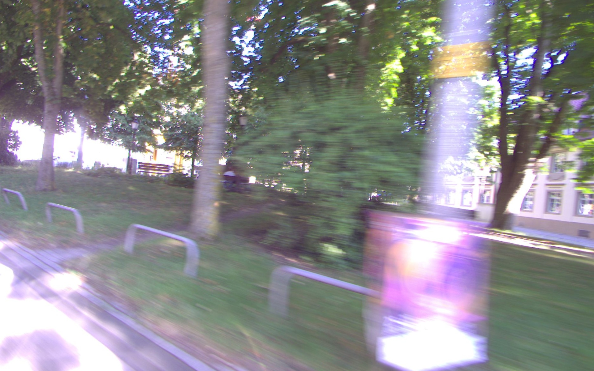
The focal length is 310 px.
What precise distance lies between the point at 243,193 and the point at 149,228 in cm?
798

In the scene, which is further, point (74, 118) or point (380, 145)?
point (74, 118)

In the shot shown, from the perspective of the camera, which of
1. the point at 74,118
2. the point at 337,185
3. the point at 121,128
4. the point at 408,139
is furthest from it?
the point at 121,128

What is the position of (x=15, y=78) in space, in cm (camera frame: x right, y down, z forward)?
(-1806, -713, 1952)

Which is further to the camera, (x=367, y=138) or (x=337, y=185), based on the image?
(x=367, y=138)

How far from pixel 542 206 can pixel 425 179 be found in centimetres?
2998

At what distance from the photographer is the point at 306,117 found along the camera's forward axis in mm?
5771

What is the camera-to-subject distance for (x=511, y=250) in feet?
22.6

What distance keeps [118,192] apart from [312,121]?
945 centimetres

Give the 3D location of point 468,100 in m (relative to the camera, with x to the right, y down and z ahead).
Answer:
(1.10, -0.58, 1.98)

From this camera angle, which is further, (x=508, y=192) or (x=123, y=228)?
(x=508, y=192)

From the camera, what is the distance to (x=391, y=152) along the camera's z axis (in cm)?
454

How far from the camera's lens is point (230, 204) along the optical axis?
34.4 ft

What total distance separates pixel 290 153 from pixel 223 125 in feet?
4.84

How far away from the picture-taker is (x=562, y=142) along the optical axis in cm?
1361

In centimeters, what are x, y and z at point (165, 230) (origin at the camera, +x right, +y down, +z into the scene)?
(-299, 79, 689)

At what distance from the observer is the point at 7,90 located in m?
17.0

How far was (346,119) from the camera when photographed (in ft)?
14.8

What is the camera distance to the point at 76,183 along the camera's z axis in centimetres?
1241

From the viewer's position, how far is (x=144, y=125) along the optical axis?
31487mm

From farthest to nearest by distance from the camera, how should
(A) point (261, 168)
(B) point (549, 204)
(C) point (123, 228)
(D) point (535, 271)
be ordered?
(B) point (549, 204) → (C) point (123, 228) → (D) point (535, 271) → (A) point (261, 168)

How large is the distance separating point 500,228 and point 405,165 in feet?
41.9

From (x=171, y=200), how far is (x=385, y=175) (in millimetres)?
8318
